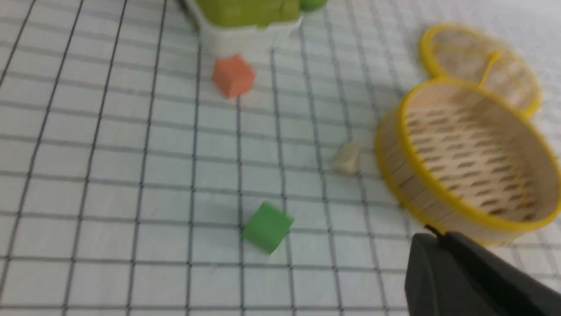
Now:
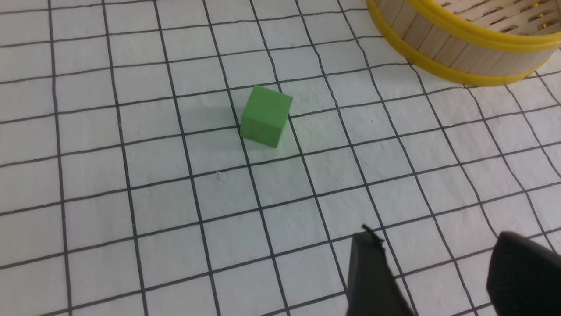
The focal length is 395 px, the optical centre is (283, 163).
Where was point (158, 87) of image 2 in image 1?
[181, 177]
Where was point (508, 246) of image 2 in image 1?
on the gripper
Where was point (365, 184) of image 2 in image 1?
[340, 306]
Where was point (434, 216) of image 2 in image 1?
out of view
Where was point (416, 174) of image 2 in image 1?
[387, 310]
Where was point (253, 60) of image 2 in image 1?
[267, 174]
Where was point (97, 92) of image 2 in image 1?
[127, 170]
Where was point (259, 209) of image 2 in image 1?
[241, 308]
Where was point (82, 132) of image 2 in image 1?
[105, 202]
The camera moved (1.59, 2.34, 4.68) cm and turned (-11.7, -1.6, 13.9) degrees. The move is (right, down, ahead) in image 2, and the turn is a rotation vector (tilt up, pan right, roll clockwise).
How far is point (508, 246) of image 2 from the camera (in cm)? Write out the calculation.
Same point in image 1: it moves with the camera, so can't triangulate
Estimated depth ≈ 10.8 cm
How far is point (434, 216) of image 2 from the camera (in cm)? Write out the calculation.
Same point in image 1: out of view, so can't triangulate
Estimated depth ≈ 33.8 cm
